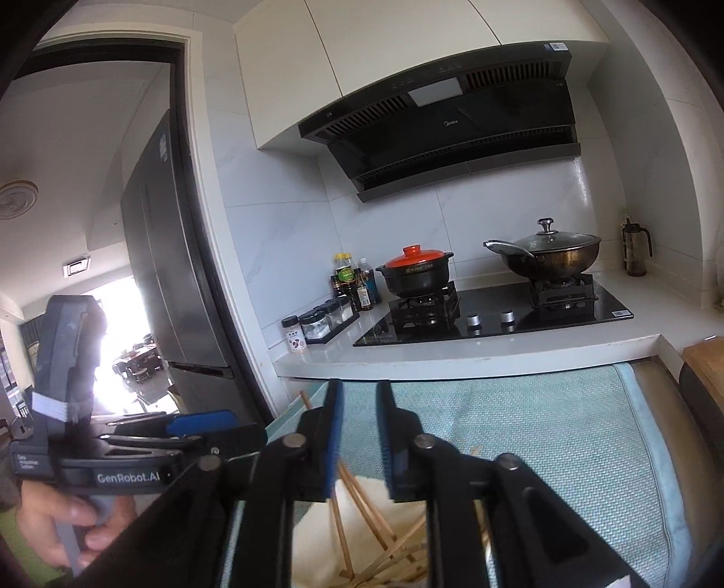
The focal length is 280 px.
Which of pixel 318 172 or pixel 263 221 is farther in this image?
pixel 318 172

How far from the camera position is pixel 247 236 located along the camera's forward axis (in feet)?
2.644

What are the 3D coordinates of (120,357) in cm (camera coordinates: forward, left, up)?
(419.5, 497.6, -93.1)

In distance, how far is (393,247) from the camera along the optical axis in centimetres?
114.9

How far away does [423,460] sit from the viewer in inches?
2.93

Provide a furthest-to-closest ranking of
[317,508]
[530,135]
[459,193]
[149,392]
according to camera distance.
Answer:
[149,392], [459,193], [530,135], [317,508]

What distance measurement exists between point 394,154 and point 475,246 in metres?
0.462

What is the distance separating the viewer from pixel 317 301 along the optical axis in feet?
3.515

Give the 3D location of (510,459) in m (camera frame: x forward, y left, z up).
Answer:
(0.068, -0.047, -0.045)

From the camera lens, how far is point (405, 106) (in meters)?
0.697

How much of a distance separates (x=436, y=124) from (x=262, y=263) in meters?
0.738

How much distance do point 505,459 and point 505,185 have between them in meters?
1.066

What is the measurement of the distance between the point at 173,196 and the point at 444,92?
97.0 centimetres

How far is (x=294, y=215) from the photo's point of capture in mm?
1003

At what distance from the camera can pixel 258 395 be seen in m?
0.845

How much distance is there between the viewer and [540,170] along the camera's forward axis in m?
0.763

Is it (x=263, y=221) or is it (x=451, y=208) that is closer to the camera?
(x=263, y=221)

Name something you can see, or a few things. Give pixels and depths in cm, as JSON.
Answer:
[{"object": "dark fridge", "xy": [172, 271], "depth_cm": 92.4}]
